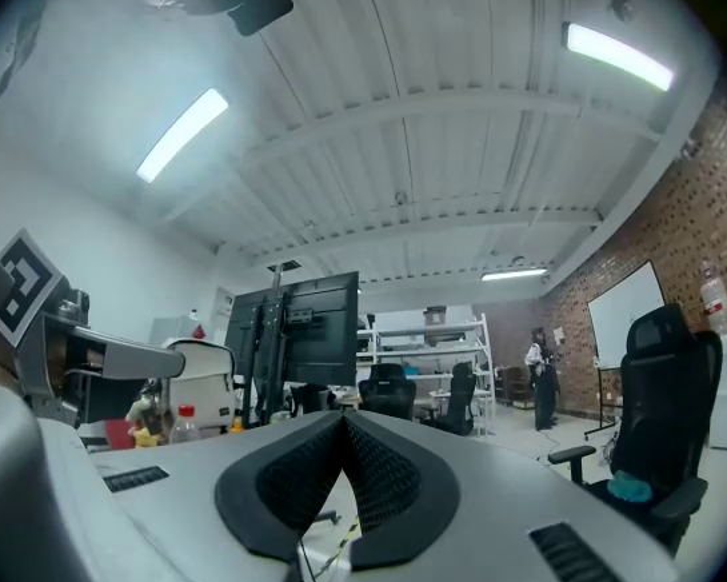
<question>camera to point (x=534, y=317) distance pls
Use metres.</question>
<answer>~4.33 m</answer>
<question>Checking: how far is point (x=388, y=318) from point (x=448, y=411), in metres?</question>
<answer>~2.89 m</answer>
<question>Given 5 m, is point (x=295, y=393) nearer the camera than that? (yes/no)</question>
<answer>Yes</answer>
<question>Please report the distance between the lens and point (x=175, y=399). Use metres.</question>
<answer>~0.50 m</answer>
